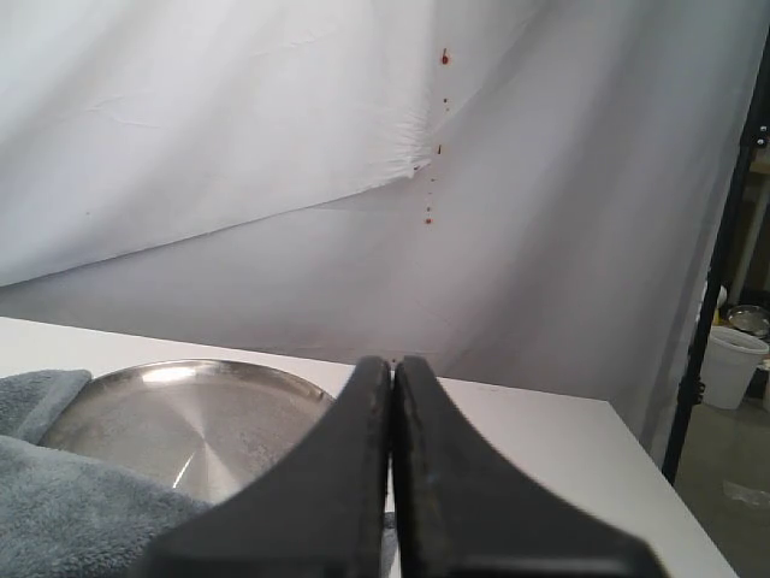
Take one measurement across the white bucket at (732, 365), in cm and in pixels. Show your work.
Real span ~ 34.3 cm
Edge pixels: (720, 407), (742, 332)
Apparent span = sqrt((742 - 720)**2 + (407 - 332)**2) = 78 px
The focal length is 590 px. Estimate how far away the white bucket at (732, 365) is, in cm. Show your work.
Distance from the camera = focal length * real span / apparent span = 590 * 34.3 / 78 = 259.4 cm
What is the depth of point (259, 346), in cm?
106.5
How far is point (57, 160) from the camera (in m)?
0.961
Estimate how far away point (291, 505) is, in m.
0.064
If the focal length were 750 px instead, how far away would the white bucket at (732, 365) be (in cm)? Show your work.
Distance from the camera = focal length * real span / apparent span = 750 * 34.3 / 78 = 329.8 cm
